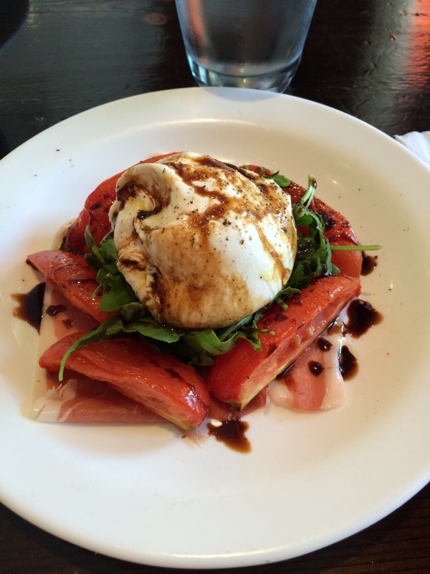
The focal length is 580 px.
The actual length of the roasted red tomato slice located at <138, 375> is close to 3.1 inches.
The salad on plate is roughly 6.7 inches across.
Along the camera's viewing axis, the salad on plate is 10.6 inches out.
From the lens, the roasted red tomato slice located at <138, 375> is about 10.6 inches away.
